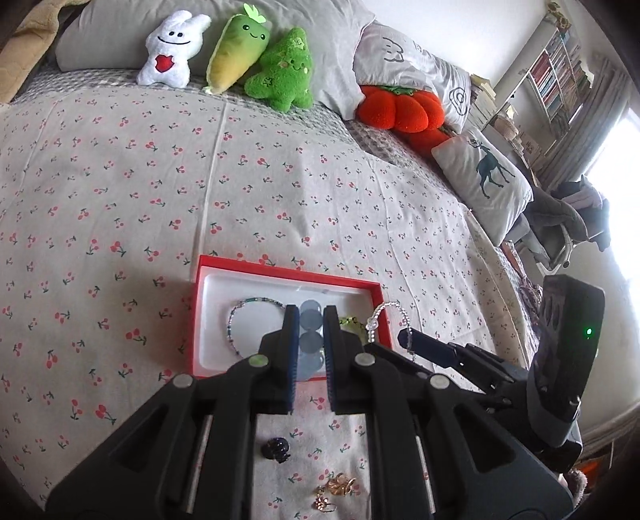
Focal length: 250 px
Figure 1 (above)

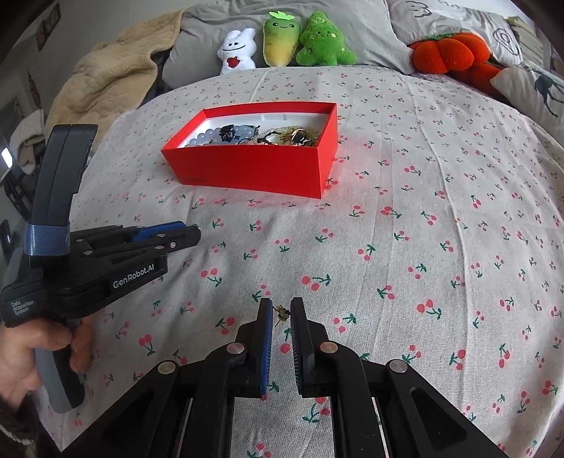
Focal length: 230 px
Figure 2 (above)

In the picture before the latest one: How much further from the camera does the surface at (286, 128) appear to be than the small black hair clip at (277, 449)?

0.223 meters

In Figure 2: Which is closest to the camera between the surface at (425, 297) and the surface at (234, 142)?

The surface at (425, 297)

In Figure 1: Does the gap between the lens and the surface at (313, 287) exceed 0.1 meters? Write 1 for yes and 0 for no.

1

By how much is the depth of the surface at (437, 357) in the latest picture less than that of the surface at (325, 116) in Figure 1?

0.497 meters

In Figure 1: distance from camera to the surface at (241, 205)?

0.287 meters

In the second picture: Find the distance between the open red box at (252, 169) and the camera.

0.202 meters

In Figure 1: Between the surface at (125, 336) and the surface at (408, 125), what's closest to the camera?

The surface at (125, 336)

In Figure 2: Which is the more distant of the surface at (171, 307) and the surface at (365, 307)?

The surface at (171, 307)

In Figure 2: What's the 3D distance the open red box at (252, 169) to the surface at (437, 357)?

0.208 meters

